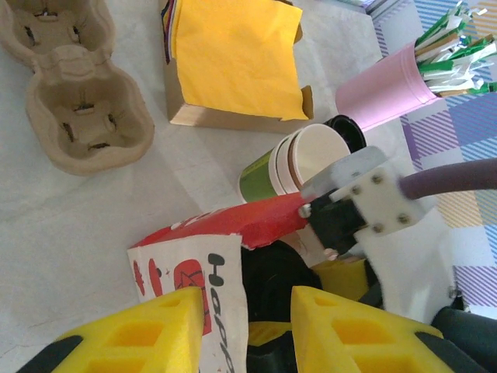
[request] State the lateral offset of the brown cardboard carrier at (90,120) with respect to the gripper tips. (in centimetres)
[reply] left: 16.9cm
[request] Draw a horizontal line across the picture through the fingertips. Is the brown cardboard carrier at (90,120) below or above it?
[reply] above
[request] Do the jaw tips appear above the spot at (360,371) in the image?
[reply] yes
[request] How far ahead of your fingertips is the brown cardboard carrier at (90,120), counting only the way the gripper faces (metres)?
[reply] ~0.263m
